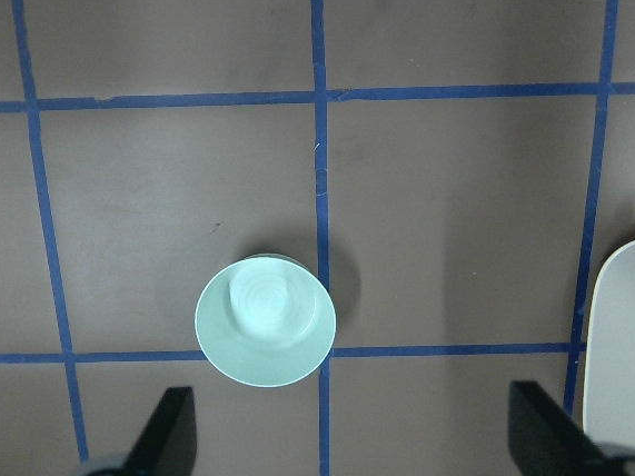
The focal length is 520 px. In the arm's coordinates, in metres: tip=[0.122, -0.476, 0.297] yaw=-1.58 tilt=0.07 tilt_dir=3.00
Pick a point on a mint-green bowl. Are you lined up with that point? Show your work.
Mint-green bowl: at (266, 321)
Where the gripper would land: (327, 211)
Gap right in the image ≈ -0.058 m
Gap up in the image ≈ -0.105 m
Image right, in the arm's axes = (cos(yaw), sin(yaw)) = (cos(-1.58), sin(-1.58)) = (-0.009, -1.000)
Image up, in the arm's axes = (-sin(yaw), cos(yaw)) = (1.000, -0.009)
Move = gap right · image right + gap up · image up = -0.058 · (-0.009, -1.000) + (-0.105) · (1.000, -0.009) = (-0.104, 0.059) m
New position = tip + move = (0.122, -0.476) + (-0.104, 0.059) = (0.018, -0.417) m
Distance to move = √((-0.104)² + 0.059²) = 0.120 m
Lined up (within 0.02 m)? 0.120 ≥ 0.02, so no
